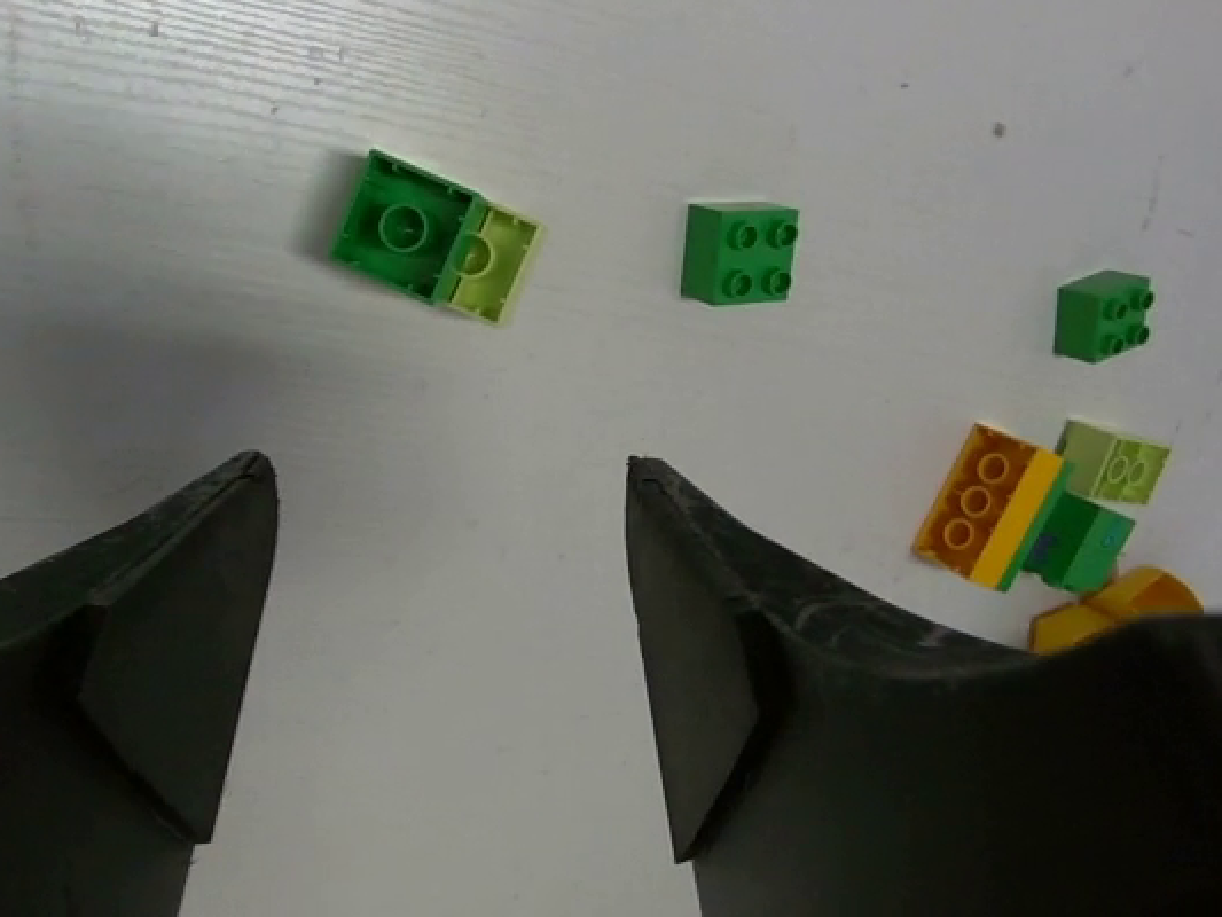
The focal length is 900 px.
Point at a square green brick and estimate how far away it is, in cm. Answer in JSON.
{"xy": [743, 255], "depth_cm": 29.8}
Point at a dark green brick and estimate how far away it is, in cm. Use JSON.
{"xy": [402, 228], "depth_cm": 24.4}
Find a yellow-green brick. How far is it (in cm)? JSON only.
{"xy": [494, 264], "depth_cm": 25.4}
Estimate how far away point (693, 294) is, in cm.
30.9
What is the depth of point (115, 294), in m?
0.244
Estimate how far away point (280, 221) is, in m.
0.255
